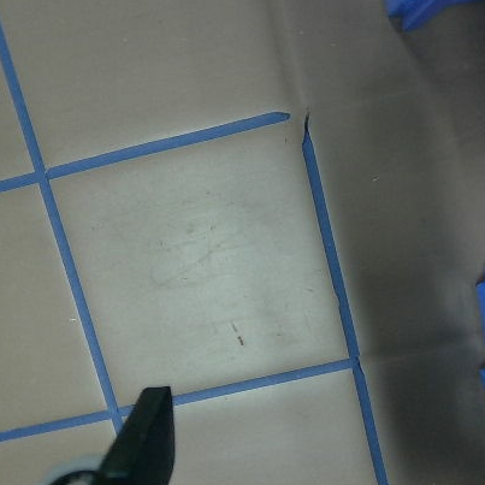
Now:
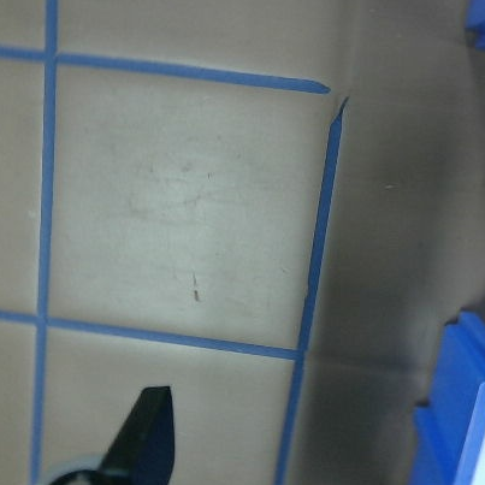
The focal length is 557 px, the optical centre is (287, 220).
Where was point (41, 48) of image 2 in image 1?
[32, 171]
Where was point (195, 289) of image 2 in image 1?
[237, 335]
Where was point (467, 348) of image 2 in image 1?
out of view
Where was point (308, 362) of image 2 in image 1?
[365, 365]
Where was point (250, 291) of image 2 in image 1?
[288, 319]
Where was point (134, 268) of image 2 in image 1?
[177, 336]
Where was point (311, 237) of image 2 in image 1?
[323, 250]
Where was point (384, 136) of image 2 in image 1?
[353, 136]
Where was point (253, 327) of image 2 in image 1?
[302, 351]
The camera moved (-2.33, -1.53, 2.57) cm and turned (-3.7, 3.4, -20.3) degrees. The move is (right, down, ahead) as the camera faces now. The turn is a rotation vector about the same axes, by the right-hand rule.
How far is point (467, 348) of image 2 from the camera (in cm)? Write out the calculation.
In image 1: out of view, so can't triangulate
Depth ≈ 43.9 cm
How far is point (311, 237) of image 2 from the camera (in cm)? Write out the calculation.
In image 1: (323, 250)
Lens distortion: small
Without the rotation = (323, 250) rotated by (3.7, -3.4, 20.3) degrees = (284, 220)
Shift in x = 284 - 311 = -27 px
Pixels from centre = 284 - 287 = -3 px
Depth = (focal length * move right - pixels from centre * move ahead) / shift = (557 * (-2.33) - (-3) * 2.57) / (-27) = (-1297.81 - (-7.71)) / (-27) = -1290.1 / (-27) = 47.8 cm
